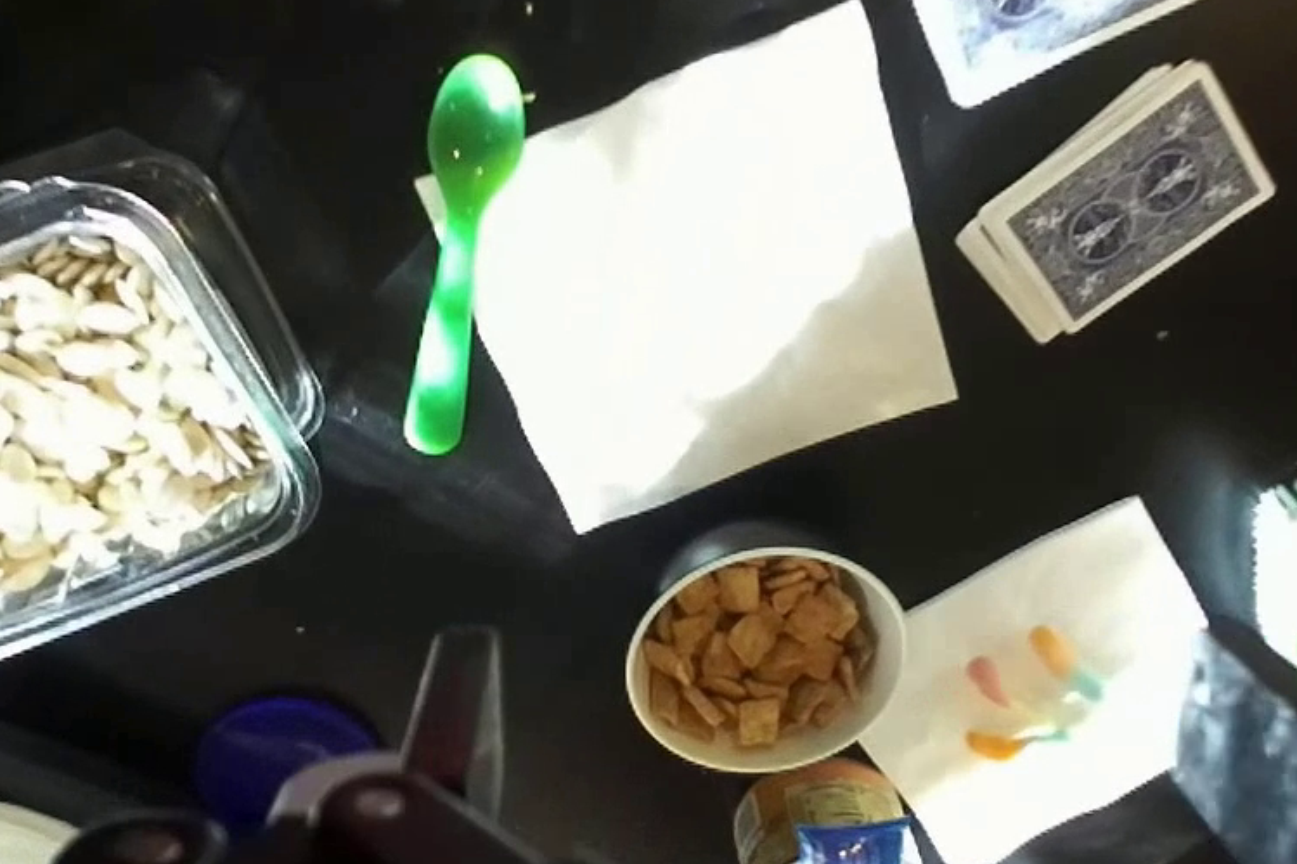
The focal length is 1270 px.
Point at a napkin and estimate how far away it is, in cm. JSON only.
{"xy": [703, 286], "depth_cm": 48.2}
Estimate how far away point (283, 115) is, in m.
0.442
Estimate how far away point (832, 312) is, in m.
0.490
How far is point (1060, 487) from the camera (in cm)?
53.9
